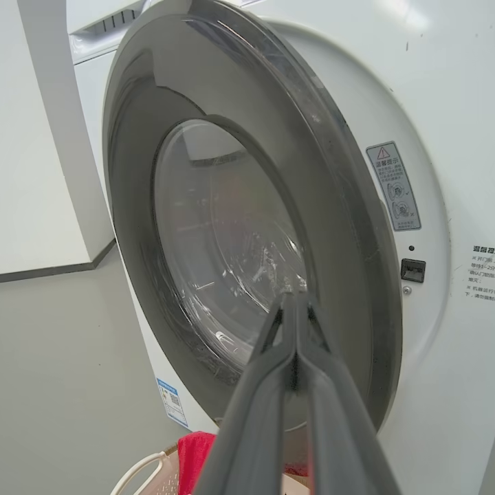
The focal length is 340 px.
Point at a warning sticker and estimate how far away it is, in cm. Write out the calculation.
Location: (394, 186)
Endpoints: (380, 145), (410, 229)
Span in pixels = √((410 − 380)² + (229 − 145)²) = 89 px
Physical span ≈ 8.0 cm
Depth = focal length × physical span / span in pixels = 340 × 8.0 / 89 = 30.6 cm
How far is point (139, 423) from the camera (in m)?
0.772
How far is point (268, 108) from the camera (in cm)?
20.5
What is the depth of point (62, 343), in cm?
111.9
